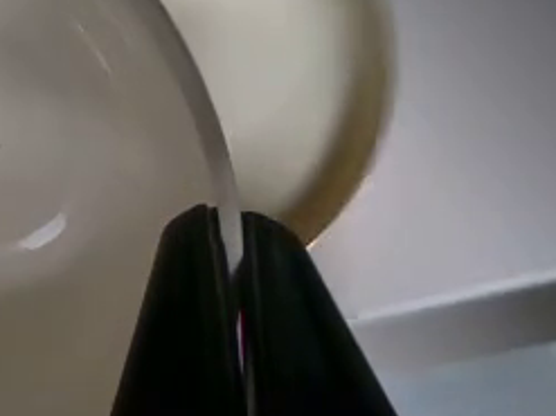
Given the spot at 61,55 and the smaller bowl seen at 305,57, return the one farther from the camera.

smaller bowl seen at 305,57

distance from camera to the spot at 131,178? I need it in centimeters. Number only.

16.6

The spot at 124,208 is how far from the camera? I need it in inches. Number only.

6.6

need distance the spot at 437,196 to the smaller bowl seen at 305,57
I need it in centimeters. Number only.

6.7

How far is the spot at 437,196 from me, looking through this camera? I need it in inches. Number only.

9.5

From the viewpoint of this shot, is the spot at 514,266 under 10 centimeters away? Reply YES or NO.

NO

